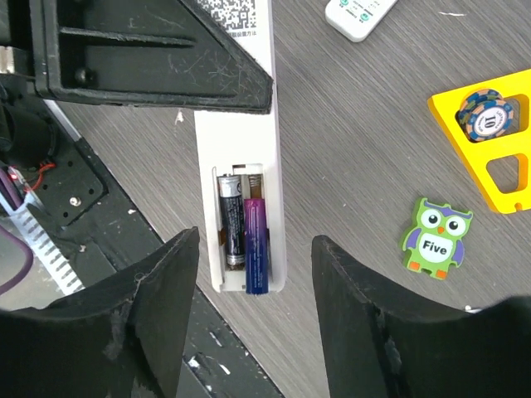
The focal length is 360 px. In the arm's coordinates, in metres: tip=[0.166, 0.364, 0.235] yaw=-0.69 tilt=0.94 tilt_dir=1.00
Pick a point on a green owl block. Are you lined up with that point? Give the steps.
Green owl block: pixel (433, 246)
Where the gripper would land if lowered vertically: (257, 239)
Offset right in the picture ≈ 0.134 m
Offset up in the picture ≈ -0.016 m
Picture right, in the arm's axes = (cos(yaw), sin(yaw)) = (cos(-0.69), sin(-0.69)) = (0.771, -0.637)
Picture up, in the arm's axes = (-sin(yaw), cos(yaw)) = (0.637, 0.771)
Move = offset right · picture right + offset up · picture up = 0.134 · (0.771, -0.637) + (-0.016) · (0.637, 0.771) = (0.093, -0.098) m
Target = tip + move = (0.166, 0.364) + (0.093, -0.098) = (0.259, 0.266) m
Length of the move = √(0.093² + (-0.098)²) = 0.135 m
Lined up (within 0.02 m)? 0.135 ≥ 0.02, so no
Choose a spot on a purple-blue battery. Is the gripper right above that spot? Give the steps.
Purple-blue battery: pixel (255, 207)
Where the gripper would land if lowered vertically: (257, 239)
Offset right in the picture ≈ -0.001 m
Offset up in the picture ≈ 0.014 m
Picture right, in the arm's axes = (cos(yaw), sin(yaw)) = (cos(-0.69), sin(-0.69)) = (0.771, -0.637)
Picture up, in the arm's axes = (-sin(yaw), cos(yaw)) = (0.637, 0.771)
Move = offset right · picture right + offset up · picture up = -0.001 · (0.771, -0.637) + 0.014 · (0.637, 0.771) = (0.008, 0.011) m
Target = tip + move = (0.166, 0.364) + (0.008, 0.011) = (0.174, 0.375) m
Length of the move = √(0.008² + 0.011²) = 0.014 m
Lined up (within 0.02 m)? 0.014 < 0.02, so yes
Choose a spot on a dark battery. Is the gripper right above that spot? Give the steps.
Dark battery: pixel (228, 182)
Where the gripper would land if lowered vertically: (257, 239)
Offset right in the picture ≈ -0.013 m
Offset up in the picture ≈ 0.025 m
Picture right, in the arm's axes = (cos(yaw), sin(yaw)) = (cos(-0.69), sin(-0.69)) = (0.771, -0.637)
Picture up, in the arm's axes = (-sin(yaw), cos(yaw)) = (0.637, 0.771)
Move = offset right · picture right + offset up · picture up = -0.013 · (0.771, -0.637) + 0.025 · (0.637, 0.771) = (0.006, 0.028) m
Target = tip + move = (0.166, 0.364) + (0.006, 0.028) = (0.172, 0.392) m
Length of the move = √(0.006² + 0.028²) = 0.029 m
Lined up (within 0.02 m)? 0.029 ≥ 0.02, so no
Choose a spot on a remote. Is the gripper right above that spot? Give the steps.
Remote: pixel (362, 16)
Where the gripper would land if lowered vertically: (257, 239)
Offset right in the picture ≈ 0.070 m
Offset up in the picture ≈ 0.201 m
Picture right, in the arm's axes = (cos(yaw), sin(yaw)) = (cos(-0.69), sin(-0.69)) = (0.771, -0.637)
Picture up, in the arm's axes = (-sin(yaw), cos(yaw)) = (0.637, 0.771)
Move = offset right · picture right + offset up · picture up = 0.070 · (0.771, -0.637) + 0.201 · (0.637, 0.771) = (0.182, 0.110) m
Target = tip + move = (0.166, 0.364) + (0.182, 0.110) = (0.348, 0.474) m
Length of the move = √(0.182² + 0.110²) = 0.213 m
Lined up (within 0.02 m)? 0.213 ≥ 0.02, so no
